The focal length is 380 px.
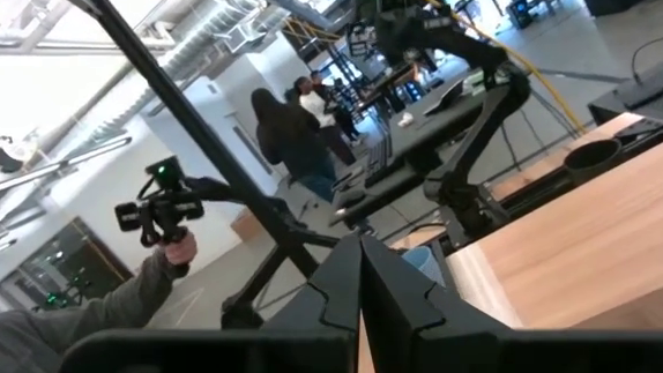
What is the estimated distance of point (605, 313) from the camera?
1.069 ft

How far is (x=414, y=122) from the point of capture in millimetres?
1384

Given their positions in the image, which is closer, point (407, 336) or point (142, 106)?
point (407, 336)

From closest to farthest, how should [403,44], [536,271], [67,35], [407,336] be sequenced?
[407,336], [536,271], [403,44], [67,35]

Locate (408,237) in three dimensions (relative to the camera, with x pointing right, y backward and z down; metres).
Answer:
(0.198, -0.969, 0.131)

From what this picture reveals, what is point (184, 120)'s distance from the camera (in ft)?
2.53

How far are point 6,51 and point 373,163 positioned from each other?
10.259 feet

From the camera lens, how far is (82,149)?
4.62m

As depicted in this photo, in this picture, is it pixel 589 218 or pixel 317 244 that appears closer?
pixel 589 218

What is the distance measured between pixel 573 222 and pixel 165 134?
17.586 feet

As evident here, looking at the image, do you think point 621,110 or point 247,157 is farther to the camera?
point 247,157

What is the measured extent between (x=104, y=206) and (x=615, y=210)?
5507mm

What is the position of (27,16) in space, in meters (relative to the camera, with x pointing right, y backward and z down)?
(-2.349, -2.831, -1.310)

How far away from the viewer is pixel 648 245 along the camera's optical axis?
353 mm

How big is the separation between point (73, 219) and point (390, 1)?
537.1 cm

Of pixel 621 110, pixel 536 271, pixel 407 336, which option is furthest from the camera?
pixel 621 110

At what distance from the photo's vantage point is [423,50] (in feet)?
2.19

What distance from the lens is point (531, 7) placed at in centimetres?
498.7

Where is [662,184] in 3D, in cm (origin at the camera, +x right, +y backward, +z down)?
(36.4, -41.1, -0.3)

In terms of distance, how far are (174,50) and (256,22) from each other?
3.854 feet

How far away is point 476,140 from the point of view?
78.8cm

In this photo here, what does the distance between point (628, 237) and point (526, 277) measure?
105mm

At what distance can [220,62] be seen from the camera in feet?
16.73
